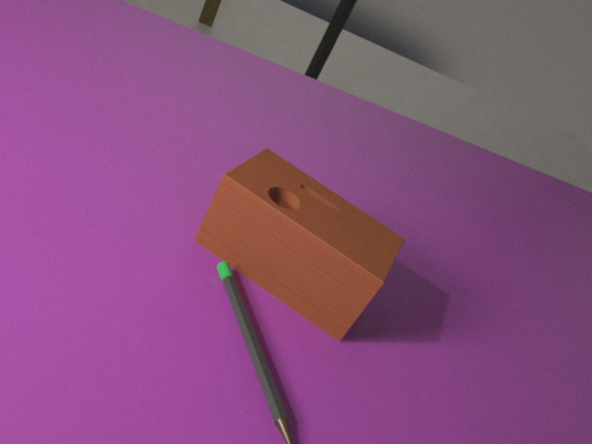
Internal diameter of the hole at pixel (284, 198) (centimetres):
2.2 cm
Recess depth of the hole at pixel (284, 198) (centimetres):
0.8 cm
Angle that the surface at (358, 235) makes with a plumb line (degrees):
90°
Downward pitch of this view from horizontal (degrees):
31°
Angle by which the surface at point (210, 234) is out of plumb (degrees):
0°
